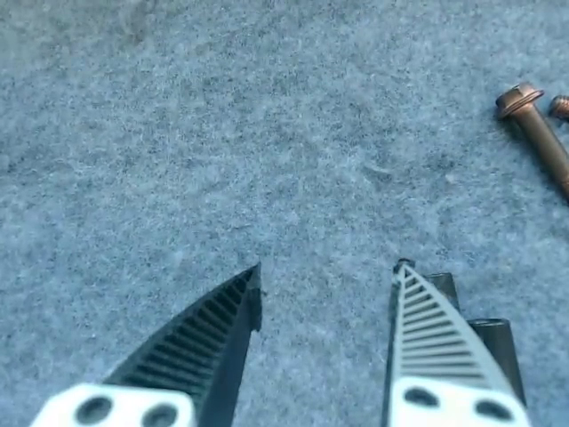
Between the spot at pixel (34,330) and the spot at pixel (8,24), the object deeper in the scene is the spot at pixel (8,24).
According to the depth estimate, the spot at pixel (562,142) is 18 centimeters from the camera.
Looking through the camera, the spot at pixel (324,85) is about 20 centimeters away.
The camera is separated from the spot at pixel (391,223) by 18 centimeters.
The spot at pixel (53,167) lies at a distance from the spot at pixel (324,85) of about 14 centimeters.
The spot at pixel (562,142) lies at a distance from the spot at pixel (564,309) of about 7 centimeters.
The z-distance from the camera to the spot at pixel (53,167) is 21 centimeters.
